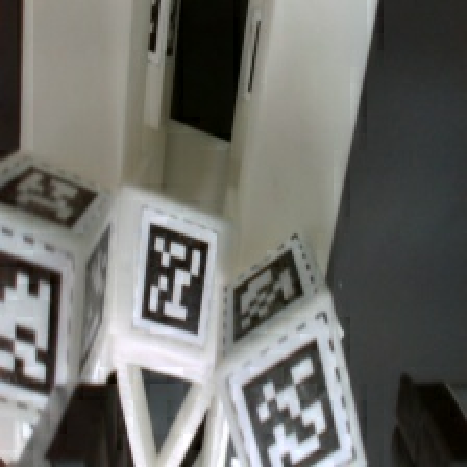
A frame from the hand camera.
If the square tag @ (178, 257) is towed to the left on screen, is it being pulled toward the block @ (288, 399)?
No
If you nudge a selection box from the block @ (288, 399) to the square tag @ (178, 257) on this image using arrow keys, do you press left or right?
Left
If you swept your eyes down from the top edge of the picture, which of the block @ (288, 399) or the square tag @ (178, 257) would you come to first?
The square tag
